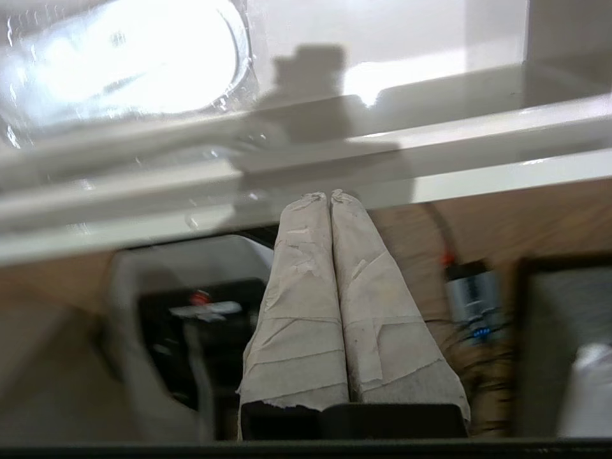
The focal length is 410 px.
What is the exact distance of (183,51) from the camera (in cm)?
38.6

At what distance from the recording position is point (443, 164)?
0.263 metres

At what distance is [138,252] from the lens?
71.8 cm

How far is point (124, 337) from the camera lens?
809mm

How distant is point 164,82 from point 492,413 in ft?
3.632

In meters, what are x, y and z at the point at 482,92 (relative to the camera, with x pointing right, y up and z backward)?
(0.161, 0.125, -0.379)

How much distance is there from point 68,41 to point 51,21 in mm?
38

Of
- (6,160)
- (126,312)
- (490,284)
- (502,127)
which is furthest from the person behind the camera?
(490,284)

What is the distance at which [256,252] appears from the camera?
693 millimetres

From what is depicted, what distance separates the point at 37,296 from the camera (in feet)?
3.594

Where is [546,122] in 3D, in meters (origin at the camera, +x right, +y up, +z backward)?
(0.160, 0.071, -0.277)

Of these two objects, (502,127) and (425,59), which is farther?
(425,59)

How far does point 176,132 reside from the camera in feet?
1.474

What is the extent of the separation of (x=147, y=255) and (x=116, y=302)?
0.138 meters

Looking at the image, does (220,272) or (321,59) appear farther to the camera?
(220,272)

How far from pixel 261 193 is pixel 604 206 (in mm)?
883

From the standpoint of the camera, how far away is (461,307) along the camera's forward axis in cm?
95.1

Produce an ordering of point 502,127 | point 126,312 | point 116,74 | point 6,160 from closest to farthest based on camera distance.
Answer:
point 502,127, point 116,74, point 6,160, point 126,312

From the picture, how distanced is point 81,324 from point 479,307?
1.044m

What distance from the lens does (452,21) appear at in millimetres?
389

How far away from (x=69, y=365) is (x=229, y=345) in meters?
0.535

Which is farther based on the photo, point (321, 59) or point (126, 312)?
point (126, 312)

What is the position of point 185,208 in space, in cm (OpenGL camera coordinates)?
(-8.7, 1.5, -29.1)
